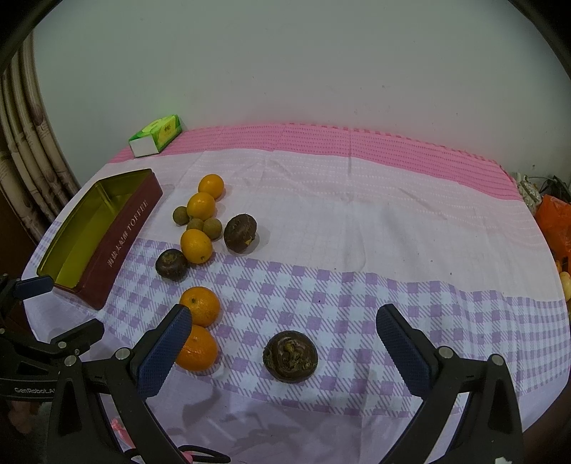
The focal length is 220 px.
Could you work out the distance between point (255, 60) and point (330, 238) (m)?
0.435 meters.
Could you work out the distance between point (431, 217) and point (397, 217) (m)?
0.060 meters.
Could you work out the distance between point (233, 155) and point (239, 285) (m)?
0.278 meters.
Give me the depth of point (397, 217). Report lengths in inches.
10.3 inches.
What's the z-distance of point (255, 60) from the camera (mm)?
366 millimeters.
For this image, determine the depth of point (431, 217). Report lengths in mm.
261 millimeters.
